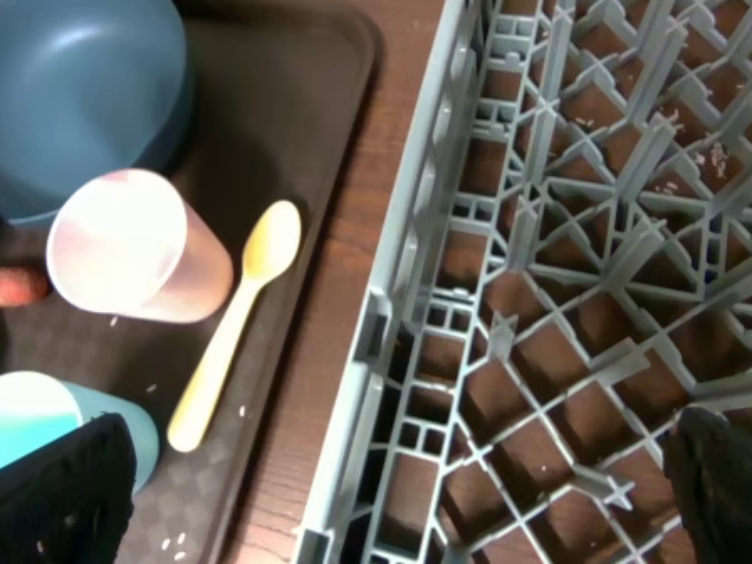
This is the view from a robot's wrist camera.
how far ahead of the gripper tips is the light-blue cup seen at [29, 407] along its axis 14.0 cm.
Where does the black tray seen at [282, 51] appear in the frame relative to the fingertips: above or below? Above.
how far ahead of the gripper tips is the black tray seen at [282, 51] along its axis 35.6 cm.
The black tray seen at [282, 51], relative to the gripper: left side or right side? Left.
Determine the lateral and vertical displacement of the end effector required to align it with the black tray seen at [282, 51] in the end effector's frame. Left: 8.2 cm; up: 4.5 cm.
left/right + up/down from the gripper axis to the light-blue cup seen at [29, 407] Left: 18.1 cm; down: 10.7 cm.
